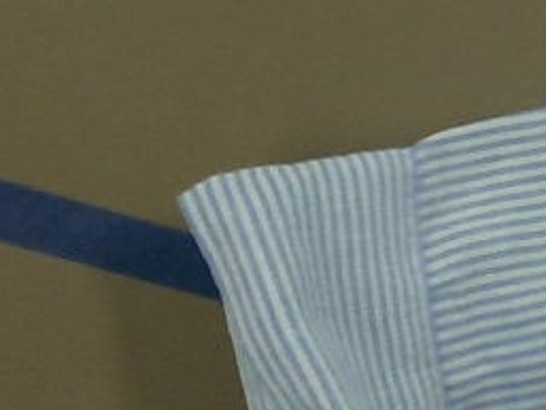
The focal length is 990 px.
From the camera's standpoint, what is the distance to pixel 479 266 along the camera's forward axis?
173 mm

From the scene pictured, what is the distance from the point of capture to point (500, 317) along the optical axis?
0.172m

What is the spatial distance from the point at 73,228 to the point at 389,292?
0.055 meters

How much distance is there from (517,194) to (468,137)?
0.014 metres

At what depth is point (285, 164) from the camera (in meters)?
0.177

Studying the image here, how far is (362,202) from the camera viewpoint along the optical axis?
0.173m

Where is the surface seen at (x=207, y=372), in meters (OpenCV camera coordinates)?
(-0.011, 0.028, 0.171)

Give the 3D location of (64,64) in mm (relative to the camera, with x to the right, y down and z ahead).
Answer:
(-36, -24, 176)

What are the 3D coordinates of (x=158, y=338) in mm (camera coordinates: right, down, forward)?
(-19, 23, 171)

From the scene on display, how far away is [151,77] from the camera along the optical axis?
177mm

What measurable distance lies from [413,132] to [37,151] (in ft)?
0.216

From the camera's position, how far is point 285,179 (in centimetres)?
17.1

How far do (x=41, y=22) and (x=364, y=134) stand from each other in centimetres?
6.0

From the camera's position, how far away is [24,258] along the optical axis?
0.562 feet

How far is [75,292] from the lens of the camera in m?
0.171

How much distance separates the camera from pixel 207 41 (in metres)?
0.178

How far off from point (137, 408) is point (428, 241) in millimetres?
57

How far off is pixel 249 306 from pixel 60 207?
3.7cm
